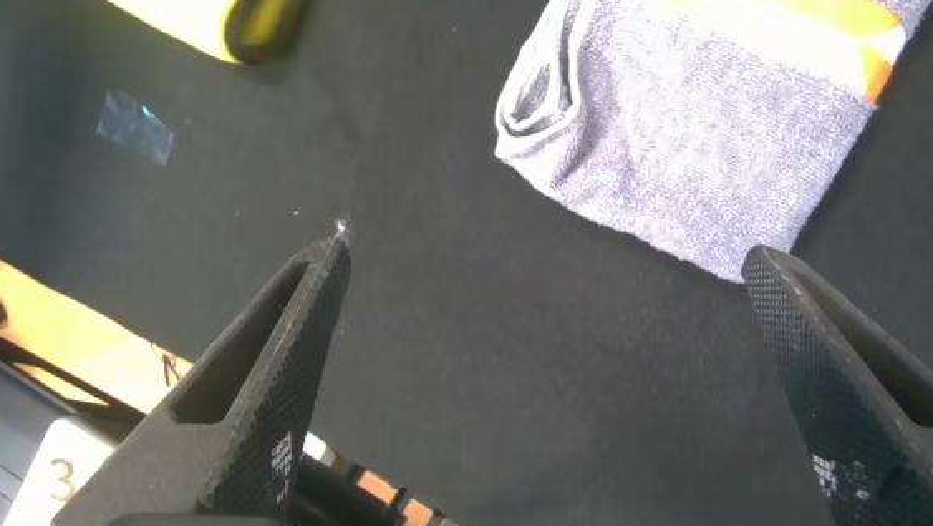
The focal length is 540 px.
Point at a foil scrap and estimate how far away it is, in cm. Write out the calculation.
Location: (135, 121)
Opposite edges: (127, 146), (147, 107)
Apparent span = √((147 − 127)² + (146 − 107)²) = 44 px
Actual span ≈ 3.1 cm
Depth = focal length × actual span ÷ apparent span = 540 × 3.1 ÷ 44 = 38.0 cm
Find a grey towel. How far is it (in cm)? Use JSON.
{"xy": [695, 130], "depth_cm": 25.7}
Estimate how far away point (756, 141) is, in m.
0.249
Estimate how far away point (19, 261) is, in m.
0.413
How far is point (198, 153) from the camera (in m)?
0.367
